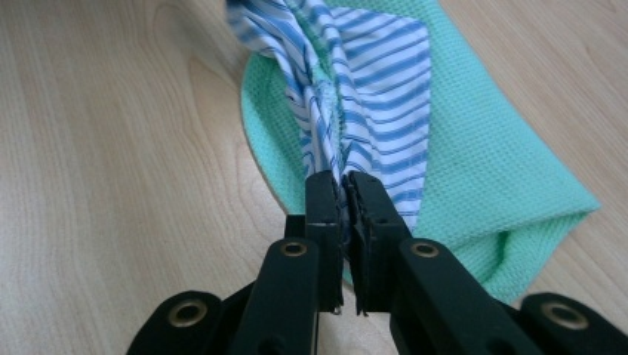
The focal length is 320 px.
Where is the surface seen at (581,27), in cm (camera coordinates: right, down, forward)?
(18.0, -10.1, 21.5)

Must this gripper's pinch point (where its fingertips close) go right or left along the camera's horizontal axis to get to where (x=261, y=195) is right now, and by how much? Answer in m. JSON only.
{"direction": "left", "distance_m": 0.032}

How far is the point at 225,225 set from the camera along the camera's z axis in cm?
13.5

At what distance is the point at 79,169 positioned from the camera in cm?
13.7

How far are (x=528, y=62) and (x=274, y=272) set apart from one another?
213 millimetres

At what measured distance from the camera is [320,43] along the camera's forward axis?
127mm

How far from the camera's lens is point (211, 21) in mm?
179

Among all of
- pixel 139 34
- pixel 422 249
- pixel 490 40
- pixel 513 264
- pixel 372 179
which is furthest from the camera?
pixel 490 40

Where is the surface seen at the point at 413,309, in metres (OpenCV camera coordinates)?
(0.020, 0.027, 0.065)

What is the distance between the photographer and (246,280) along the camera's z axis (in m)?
0.127

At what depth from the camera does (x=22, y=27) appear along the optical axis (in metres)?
0.163

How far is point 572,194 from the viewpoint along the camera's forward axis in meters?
0.142

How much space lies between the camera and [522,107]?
18.1cm

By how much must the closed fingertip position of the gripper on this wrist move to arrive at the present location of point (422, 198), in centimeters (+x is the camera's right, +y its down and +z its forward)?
(3.6, 0.2, 1.8)

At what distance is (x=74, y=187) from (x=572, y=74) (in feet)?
0.902

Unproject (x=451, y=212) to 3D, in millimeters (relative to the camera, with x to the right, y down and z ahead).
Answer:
(59, 15, 137)

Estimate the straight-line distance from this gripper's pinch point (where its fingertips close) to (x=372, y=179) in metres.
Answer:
0.022

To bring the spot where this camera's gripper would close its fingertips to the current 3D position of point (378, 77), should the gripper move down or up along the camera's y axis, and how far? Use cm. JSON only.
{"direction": "up", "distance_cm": 5.4}

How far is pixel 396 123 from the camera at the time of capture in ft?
0.459

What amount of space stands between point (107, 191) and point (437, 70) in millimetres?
156

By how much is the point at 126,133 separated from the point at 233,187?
5.6cm

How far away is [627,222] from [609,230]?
12 mm

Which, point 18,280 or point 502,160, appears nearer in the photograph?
point 18,280

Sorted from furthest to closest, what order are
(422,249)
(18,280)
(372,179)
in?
(18,280), (372,179), (422,249)

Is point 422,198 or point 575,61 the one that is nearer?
point 422,198

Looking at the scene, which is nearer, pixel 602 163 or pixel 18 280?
pixel 18 280

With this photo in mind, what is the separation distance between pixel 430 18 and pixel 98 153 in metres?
0.169
